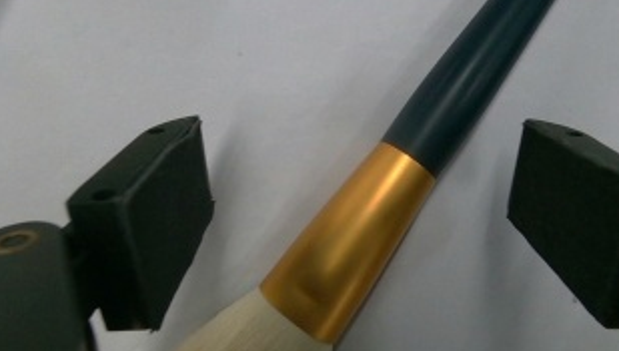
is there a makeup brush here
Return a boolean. true
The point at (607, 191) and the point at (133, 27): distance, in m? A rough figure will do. 0.11m
